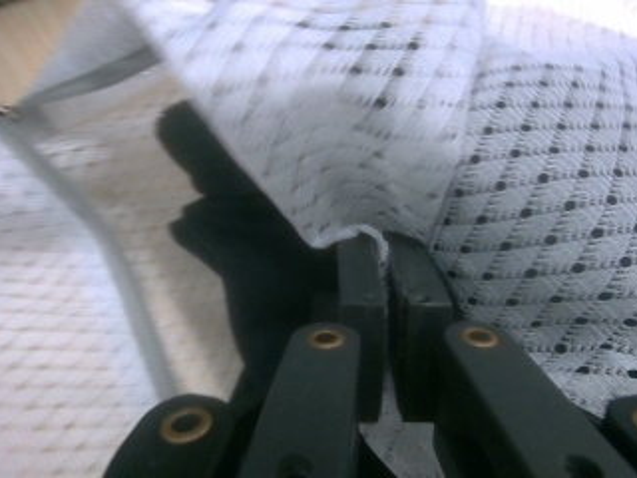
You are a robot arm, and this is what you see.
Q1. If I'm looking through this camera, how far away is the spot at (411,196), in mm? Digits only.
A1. 100

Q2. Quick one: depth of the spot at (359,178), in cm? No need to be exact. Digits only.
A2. 10

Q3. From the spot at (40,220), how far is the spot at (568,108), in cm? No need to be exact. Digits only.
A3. 15

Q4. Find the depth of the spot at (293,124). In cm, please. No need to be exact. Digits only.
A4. 10

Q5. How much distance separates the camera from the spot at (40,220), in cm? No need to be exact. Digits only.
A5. 14

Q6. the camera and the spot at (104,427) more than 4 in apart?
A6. Yes.

